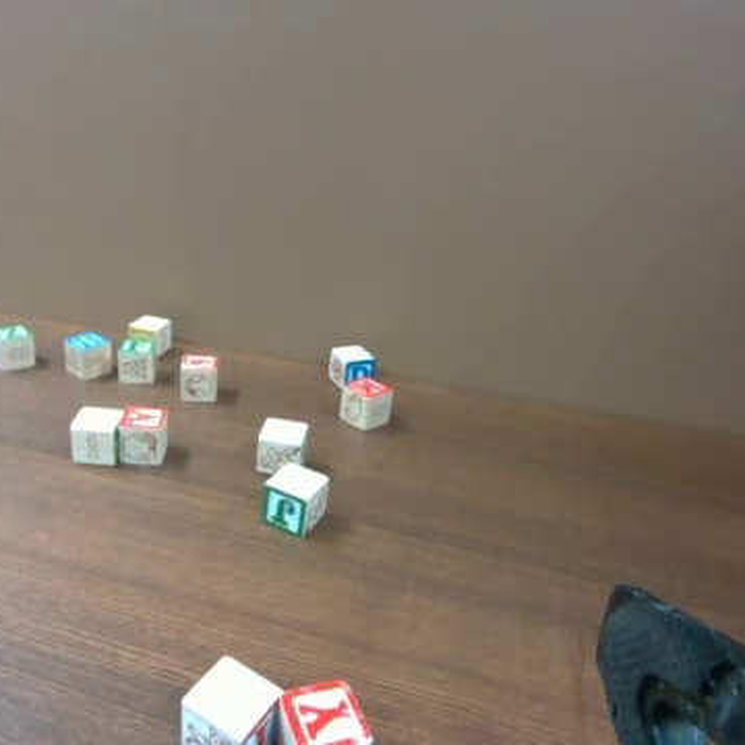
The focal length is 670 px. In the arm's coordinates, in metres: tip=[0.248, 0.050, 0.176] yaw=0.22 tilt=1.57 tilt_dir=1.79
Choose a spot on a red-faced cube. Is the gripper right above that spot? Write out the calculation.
Red-faced cube: pixel (321, 717)
Going straight down, the gripper lands: below the picture
Error right in the picture ≈ 0.029 m
Error up in the picture ≈ 0.110 m
Picture right, in the arm's axes = (cos(yaw), sin(yaw)) = (cos(0.22), sin(0.22)) = (0.976, 0.218)
Picture up, in the arm's axes = (-sin(yaw), cos(yaw)) = (-0.218, 0.976)
Move = error right * picture right + error up * picture up = 0.029 * (0.976, 0.218) + 0.110 * (-0.218, 0.976) = (0.004, 0.114) m
New position = tip + move = (0.248, 0.050) + (0.004, 0.114) = (0.252, 0.164) m
Distance to move = sqrt(0.004^2 + 0.114^2) = 0.114 m
Lined up (within 0.02 m)? 0.114 >= 0.02, so no
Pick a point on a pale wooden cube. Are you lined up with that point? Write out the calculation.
Pale wooden cube: pixel (98, 421)
Going straight down, the gripper lands: below the picture
Error right in the picture ≈ -0.113 m
Error up in the picture ≈ 0.332 m
Picture right, in the arm's axes = (cos(yaw), sin(yaw)) = (cos(0.22), sin(0.22)) = (0.976, 0.218)
Picture up, in the arm's axes = (-sin(yaw), cos(yaw)) = (-0.218, 0.976)
Move = error right * picture right + error up * picture up = -0.113 * (0.976, 0.218) + 0.332 * (-0.218, 0.976) = (-0.183, 0.299) m
New position = tip + move = (0.248, 0.050) + (-0.183, 0.299) = (0.065, 0.349) m
Distance to move = sqrt((-0.183)^2 + 0.299^2) = 0.351 m
Lined up (within 0.02 m)? 0.351 >= 0.02, so no
